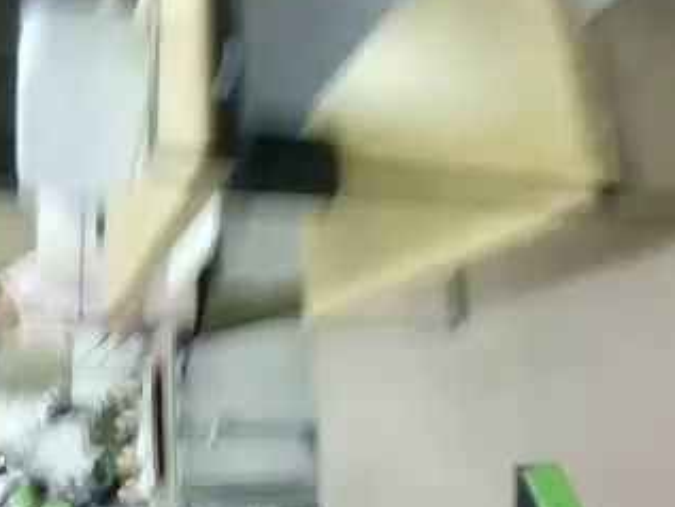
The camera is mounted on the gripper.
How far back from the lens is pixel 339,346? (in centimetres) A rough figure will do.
About 103 cm.

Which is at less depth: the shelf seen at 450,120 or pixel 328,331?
The shelf seen at 450,120.

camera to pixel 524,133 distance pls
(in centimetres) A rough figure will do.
Close to 39 cm.

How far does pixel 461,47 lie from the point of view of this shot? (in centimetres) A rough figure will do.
45 cm, roughly.

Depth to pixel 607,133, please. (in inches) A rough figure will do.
Estimated at 13 in.

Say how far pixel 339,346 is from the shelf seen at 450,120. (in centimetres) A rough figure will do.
Straight line: 61 cm.

